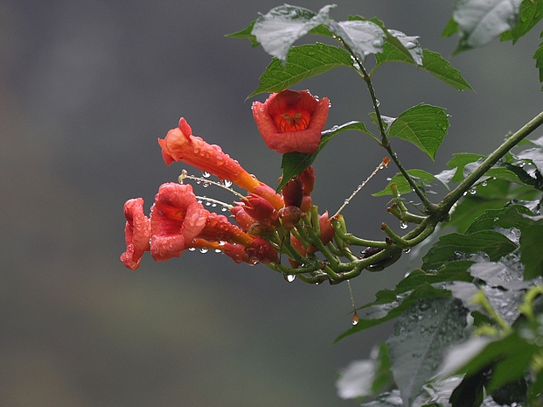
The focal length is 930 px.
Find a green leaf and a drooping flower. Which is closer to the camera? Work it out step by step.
Green leaf: pixel (392, 308), depth ≈ 43.7 cm
Drooping flower: pixel (212, 161), depth ≈ 53.1 cm
Compare the depths: 43.7 < 53.1
Closer to the camera: green leaf
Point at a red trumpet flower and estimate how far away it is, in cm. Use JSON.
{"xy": [291, 121], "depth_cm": 50.4}
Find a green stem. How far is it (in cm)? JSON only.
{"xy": [386, 136], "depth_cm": 48.1}
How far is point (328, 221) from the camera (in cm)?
50.6
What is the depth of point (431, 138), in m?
0.52
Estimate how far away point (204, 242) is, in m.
0.53
